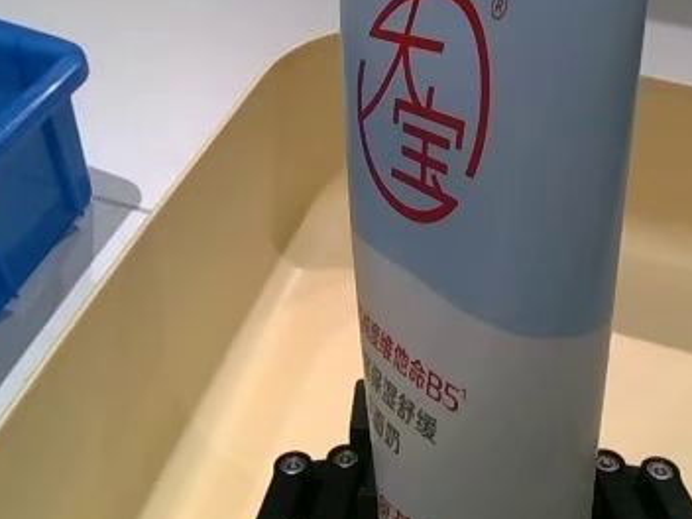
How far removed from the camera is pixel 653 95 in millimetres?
286

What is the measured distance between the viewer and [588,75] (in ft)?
0.304

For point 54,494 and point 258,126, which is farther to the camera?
point 258,126

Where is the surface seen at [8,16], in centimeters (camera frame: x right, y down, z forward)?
(-19.1, -13.9, 44.9)

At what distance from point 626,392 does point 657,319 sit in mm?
40

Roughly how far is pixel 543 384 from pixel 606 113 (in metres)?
0.042

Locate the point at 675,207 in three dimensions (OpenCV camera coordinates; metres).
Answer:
(0.140, -0.022, 0.317)

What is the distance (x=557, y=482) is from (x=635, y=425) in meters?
0.167

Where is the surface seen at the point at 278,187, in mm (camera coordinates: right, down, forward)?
(-26, -28, 306)

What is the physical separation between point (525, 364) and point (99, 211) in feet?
0.889

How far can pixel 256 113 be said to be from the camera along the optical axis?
0.277 metres

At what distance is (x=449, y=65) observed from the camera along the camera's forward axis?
4.22 inches

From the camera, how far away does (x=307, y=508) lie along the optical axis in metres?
0.150

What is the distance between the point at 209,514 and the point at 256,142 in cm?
12.6

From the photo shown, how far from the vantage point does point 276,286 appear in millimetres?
313

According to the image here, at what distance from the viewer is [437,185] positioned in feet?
0.375

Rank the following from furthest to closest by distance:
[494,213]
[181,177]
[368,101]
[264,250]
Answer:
[264,250] → [181,177] → [368,101] → [494,213]

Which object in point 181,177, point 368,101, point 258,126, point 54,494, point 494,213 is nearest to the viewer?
point 494,213

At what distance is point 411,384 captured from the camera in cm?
12.9

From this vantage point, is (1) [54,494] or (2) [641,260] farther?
(2) [641,260]

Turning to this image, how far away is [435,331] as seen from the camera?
0.121m

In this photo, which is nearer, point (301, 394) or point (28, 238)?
point (301, 394)

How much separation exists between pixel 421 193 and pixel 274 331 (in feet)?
0.623
